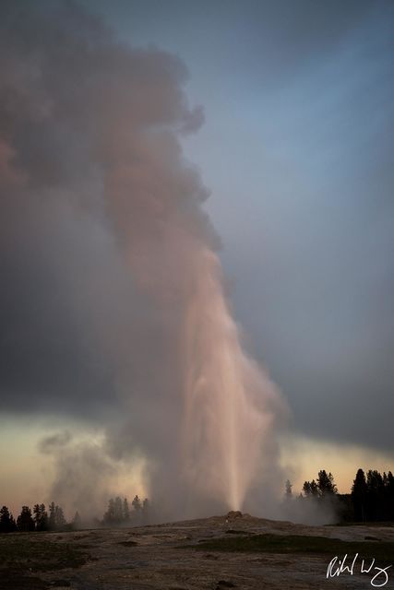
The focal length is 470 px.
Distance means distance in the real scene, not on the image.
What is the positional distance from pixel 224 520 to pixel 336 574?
108 feet

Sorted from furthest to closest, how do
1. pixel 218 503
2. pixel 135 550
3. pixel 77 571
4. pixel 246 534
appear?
pixel 218 503
pixel 246 534
pixel 135 550
pixel 77 571

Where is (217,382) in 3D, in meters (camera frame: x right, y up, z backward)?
(3.17, -13.63, -73.94)

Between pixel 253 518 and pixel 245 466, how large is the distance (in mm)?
13059

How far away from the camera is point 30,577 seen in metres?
23.7

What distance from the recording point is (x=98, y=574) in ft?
83.8

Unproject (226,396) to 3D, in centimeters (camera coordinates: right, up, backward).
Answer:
(454, -1568, -7275)

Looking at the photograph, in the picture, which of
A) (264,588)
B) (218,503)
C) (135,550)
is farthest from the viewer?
(218,503)

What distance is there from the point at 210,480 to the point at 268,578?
46.0 metres

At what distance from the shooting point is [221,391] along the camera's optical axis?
73188mm

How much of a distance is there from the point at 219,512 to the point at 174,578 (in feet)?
147

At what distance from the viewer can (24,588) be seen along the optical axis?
2047 cm

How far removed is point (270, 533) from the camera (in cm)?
4600

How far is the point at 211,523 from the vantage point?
54.3m

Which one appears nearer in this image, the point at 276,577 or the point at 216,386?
the point at 276,577

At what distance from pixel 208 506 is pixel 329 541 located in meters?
30.2

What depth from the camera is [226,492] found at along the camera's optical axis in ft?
218

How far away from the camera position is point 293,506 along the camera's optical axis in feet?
259

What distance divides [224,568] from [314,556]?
318 inches

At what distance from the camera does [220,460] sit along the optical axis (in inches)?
2702

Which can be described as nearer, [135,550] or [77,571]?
[77,571]

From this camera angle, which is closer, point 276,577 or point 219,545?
point 276,577

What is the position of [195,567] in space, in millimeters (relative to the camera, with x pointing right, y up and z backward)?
(-109, -16148, -28016)
